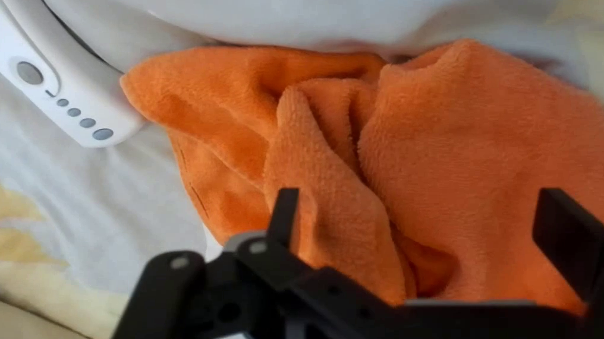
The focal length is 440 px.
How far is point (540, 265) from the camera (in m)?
0.23
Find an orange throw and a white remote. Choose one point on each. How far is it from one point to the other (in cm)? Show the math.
Orange throw: pixel (481, 134), depth ~ 21.3 cm
White remote: pixel (36, 45), depth ~ 24.1 cm
Offset in the image plane ~ 24.1 cm
Depth offset = 24.1 - 21.3 = 2.8 cm
Straight-line distance = sqrt(offset in the image plane**2 + depth offset**2) = sqrt(24.1**2 + 2.8**2) = 24.3 cm
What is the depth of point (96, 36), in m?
0.25
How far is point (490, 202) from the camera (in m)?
0.21
